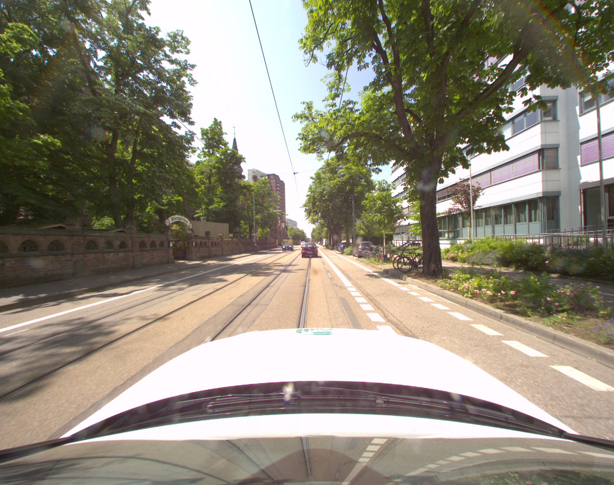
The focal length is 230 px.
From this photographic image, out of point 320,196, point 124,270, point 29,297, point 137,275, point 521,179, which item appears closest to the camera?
point 29,297

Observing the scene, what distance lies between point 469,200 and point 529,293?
14879mm

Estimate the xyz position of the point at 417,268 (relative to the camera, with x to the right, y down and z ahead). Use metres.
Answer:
(4.69, 1.22, 10.17)

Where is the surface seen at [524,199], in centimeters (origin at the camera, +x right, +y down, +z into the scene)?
(1494, -288, 1613)

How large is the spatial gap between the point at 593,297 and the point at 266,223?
160 ft

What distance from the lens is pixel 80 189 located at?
581 inches

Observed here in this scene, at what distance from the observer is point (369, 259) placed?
16.5m

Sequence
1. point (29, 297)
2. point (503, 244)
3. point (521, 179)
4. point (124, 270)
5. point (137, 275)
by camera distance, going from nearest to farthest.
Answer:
1. point (29, 297)
2. point (503, 244)
3. point (137, 275)
4. point (124, 270)
5. point (521, 179)

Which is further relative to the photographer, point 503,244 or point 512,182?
point 512,182

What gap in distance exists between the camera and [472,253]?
12.8m

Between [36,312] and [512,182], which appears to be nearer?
[36,312]

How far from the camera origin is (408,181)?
382 inches

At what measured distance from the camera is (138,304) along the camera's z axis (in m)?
6.39

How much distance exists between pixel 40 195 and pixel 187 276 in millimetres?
11364

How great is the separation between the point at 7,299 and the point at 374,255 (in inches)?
692

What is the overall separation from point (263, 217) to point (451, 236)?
3549cm

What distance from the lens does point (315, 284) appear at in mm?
8388

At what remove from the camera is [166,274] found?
1360 centimetres

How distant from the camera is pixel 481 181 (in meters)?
20.1

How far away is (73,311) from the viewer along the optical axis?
5912mm

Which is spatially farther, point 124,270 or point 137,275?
point 124,270

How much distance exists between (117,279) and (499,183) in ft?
85.8

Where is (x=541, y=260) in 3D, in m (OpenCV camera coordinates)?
(8.76, 0.74, 8.75)
